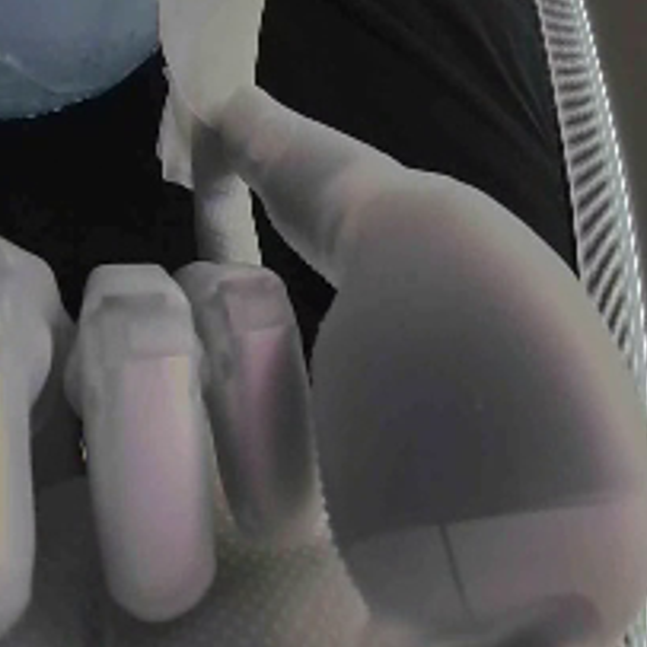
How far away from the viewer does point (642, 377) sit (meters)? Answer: Roughly 1.215 m.
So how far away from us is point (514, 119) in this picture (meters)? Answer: Looks like 1.313 m.
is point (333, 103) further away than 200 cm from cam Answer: No.
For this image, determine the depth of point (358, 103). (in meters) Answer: Point (358, 103) sits about 0.909 m away.
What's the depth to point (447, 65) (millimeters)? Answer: Roughly 1118 mm from the viewpoint.
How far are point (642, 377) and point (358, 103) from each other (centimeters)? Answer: Roughly 117.1 cm in a straight line.
